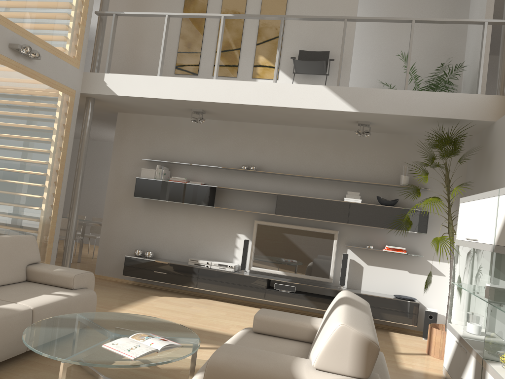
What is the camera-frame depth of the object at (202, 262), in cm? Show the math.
Edge pixels: (188, 260), (212, 263)
Real span across the line of sight ~ 35.4 cm
Span in the image = sqrt((212 - 188)**2 + (263 - 260)**2) = 24 px
Focal length ~ 440 px
Distance from the camera = focal length * real span / span in the image = 440 * 35.4 / 24 = 649.0 cm
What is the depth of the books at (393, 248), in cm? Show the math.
Edge pixels: (385, 247), (405, 249)
Real span across the line of sight ~ 28.5 cm
Span in the image = sqrt((405 - 385)**2 + (249 - 247)**2) = 20 px
Distance from the camera = focal length * real span / span in the image = 440 * 28.5 / 20 = 627.0 cm
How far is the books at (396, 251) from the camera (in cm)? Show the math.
Edge pixels: (383, 249), (406, 251)
Real span across the line of sight ~ 31.9 cm
Span in the image = sqrt((406 - 383)**2 + (251 - 249)**2) = 23 px
Distance from the camera = focal length * real span / span in the image = 440 * 31.9 / 23 = 610.3 cm
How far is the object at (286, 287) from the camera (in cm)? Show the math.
Edge pixels: (273, 286), (295, 290)
Real span across the line of sight ~ 31.1 cm
Span in the image = sqrt((295 - 273)**2 + (290 - 286)**2) = 22 px
Distance from the camera = focal length * real span / span in the image = 440 * 31.1 / 22 = 622.0 cm
